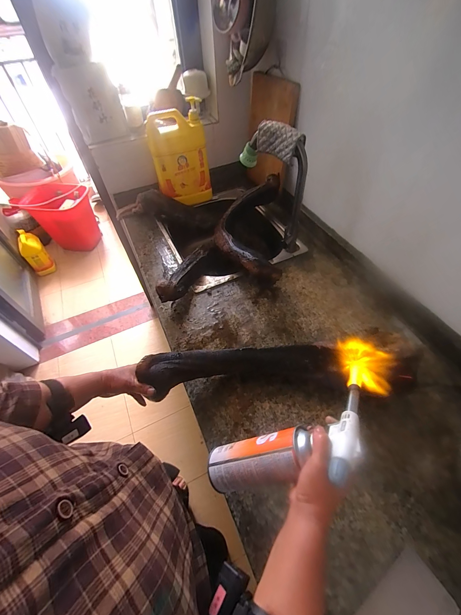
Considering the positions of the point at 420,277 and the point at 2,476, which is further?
the point at 420,277

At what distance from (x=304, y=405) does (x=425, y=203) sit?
0.630m

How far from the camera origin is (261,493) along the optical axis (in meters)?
0.464

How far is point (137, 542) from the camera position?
21.5 cm

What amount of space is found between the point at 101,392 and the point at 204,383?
0.210 m

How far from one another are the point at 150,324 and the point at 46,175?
1.282 metres

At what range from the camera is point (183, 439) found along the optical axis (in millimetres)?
1201

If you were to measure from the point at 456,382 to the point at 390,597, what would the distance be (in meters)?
0.412

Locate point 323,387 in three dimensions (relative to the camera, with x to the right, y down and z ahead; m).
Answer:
(0.204, 0.176, 0.572)

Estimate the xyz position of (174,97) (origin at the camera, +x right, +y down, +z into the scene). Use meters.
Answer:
(-0.197, -0.735, 0.915)

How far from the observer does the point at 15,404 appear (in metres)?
0.342

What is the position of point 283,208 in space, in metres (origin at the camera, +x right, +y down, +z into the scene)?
(0.196, -0.365, 0.967)

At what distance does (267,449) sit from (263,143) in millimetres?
693

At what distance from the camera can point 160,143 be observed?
2.803 ft

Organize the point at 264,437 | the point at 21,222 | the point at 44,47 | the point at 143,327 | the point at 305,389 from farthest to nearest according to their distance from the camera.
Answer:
the point at 21,222 > the point at 143,327 > the point at 44,47 > the point at 305,389 > the point at 264,437

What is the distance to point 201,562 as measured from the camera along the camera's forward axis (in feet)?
1.050

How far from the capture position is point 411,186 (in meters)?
0.710

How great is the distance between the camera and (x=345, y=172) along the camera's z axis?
760mm

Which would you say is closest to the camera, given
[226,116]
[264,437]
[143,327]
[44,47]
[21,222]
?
[264,437]

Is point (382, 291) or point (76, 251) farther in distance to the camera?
point (76, 251)

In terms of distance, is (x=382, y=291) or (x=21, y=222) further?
(x=21, y=222)

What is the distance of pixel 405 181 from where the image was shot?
0.714 m

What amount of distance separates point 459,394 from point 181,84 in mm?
1214
